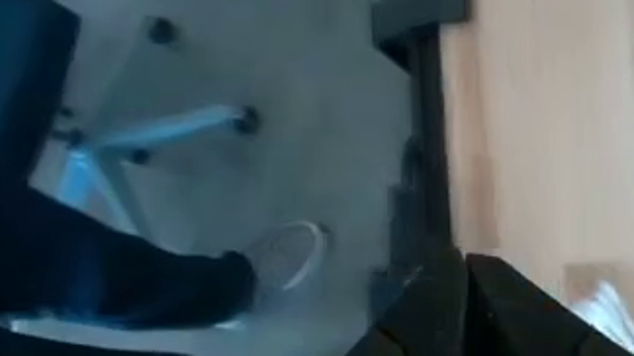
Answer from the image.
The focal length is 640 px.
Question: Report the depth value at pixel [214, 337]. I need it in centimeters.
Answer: 139 cm, roughly.

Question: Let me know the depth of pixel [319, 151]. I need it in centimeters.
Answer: Maybe 133 cm.

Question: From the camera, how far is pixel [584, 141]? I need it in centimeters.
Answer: Roughly 30 cm from the viewpoint.

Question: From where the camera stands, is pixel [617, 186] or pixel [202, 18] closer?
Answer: Closer: pixel [617, 186]

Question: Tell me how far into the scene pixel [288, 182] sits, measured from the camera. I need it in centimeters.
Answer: 136 cm.

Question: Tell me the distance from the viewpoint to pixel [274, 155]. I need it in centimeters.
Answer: About 139 cm from the camera.

